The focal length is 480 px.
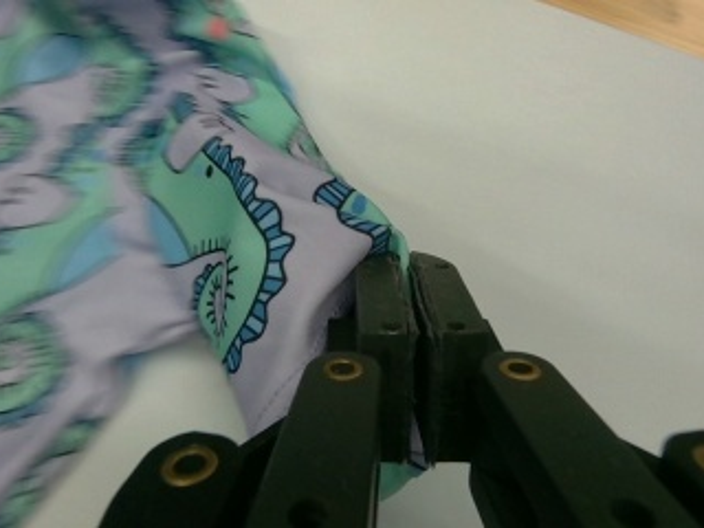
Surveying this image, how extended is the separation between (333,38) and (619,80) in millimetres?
125

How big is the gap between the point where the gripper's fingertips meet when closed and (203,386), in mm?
55

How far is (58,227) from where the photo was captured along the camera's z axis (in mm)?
135

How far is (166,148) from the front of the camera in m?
0.146

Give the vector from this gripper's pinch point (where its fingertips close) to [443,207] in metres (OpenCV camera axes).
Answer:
(0.021, -0.026, 0.055)

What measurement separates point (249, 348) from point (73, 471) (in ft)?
0.223

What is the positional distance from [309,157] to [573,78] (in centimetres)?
13.6

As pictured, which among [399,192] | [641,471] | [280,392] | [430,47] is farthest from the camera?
[430,47]

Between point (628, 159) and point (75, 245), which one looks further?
point (628, 159)

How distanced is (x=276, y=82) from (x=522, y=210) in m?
0.097

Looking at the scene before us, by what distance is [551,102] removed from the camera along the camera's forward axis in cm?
19.5

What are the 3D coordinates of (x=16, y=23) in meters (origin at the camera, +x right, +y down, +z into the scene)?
(-0.129, -0.093, 0.185)

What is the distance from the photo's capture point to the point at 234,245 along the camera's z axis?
0.350 feet

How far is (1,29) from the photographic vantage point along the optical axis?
0.183m

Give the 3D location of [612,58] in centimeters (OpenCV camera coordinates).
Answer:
(11.7, -9.2, 21.1)

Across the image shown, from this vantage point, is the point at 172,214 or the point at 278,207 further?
the point at 172,214

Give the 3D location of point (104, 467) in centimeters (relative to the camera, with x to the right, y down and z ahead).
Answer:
(-6.4, 5.3, 12.4)

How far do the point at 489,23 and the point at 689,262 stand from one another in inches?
5.25

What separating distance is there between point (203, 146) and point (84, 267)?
0.045 metres

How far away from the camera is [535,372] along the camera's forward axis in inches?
2.66

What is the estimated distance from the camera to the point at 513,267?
0.158 metres

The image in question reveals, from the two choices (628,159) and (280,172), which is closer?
(280,172)

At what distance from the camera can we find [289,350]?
0.092 meters

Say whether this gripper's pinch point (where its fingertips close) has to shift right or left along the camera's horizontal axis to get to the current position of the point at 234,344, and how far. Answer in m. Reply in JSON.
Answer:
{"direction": "left", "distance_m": 0.035}

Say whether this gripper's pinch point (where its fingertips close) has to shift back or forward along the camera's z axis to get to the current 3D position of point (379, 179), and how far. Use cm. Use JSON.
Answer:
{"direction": "forward", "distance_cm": 5.9}

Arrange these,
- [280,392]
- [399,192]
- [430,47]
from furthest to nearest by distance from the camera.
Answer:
[430,47]
[399,192]
[280,392]

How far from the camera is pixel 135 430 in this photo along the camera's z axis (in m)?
0.128
